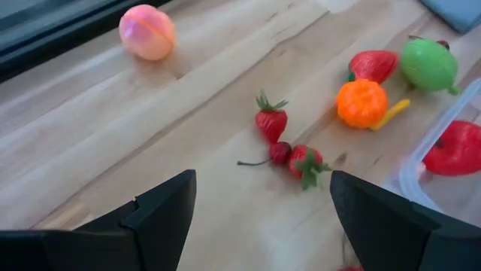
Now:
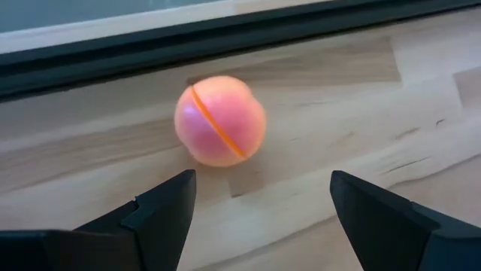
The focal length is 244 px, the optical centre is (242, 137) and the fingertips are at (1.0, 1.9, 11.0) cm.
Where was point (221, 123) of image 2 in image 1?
[152, 24]
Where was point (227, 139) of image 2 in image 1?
[159, 33]
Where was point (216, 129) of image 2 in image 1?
[151, 28]
